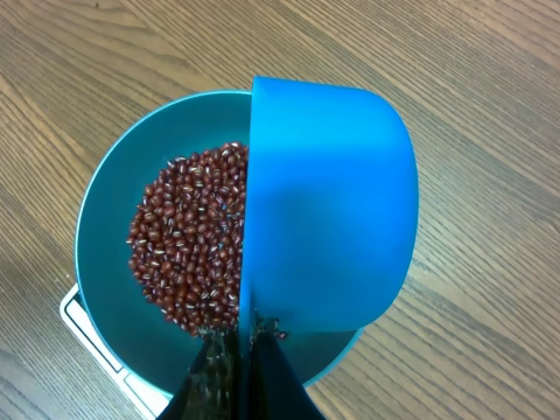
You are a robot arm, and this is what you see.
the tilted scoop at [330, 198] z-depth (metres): 0.104
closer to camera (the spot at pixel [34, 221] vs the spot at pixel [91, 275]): spot at pixel [91, 275]
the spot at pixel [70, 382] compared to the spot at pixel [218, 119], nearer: spot at pixel [218, 119]
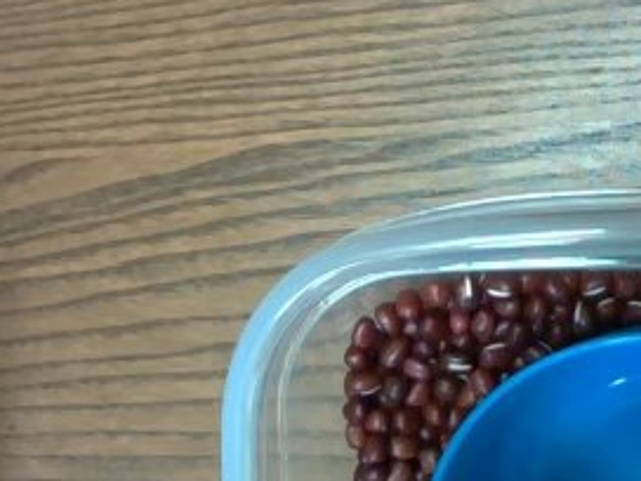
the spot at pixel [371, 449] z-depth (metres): 0.175
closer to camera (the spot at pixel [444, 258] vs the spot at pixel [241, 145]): spot at pixel [444, 258]
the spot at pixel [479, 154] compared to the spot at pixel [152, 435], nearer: spot at pixel [479, 154]
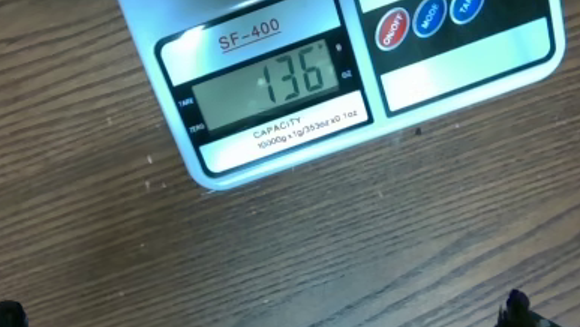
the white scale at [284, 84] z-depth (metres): 0.181
